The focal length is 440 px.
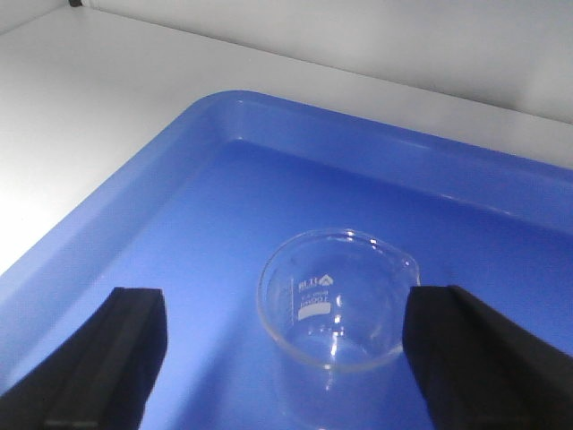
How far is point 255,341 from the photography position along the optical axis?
0.230 metres

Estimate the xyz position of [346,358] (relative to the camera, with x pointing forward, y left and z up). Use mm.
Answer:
(220, -30, -78)

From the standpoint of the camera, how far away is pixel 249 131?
0.331m

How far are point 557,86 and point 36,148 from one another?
1.328 feet

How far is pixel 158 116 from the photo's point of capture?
1.165 feet

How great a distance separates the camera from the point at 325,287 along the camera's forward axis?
20.7 centimetres

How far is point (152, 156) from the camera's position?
27.4 centimetres

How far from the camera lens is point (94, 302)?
240 mm

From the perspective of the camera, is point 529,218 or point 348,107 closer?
point 529,218

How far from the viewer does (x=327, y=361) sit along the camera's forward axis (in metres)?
0.219

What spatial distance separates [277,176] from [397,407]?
0.532 feet

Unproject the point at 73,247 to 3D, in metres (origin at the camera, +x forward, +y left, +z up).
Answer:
(0.232, 0.110, -0.024)

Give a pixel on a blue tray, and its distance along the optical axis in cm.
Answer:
(178, 206), 28.8 cm

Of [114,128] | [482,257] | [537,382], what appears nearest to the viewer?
[537,382]

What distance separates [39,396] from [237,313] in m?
0.172

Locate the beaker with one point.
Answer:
(336,300)

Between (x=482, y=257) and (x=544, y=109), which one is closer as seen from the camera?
(x=482, y=257)

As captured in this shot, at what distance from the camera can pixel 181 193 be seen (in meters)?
0.292

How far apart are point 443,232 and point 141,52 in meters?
0.331
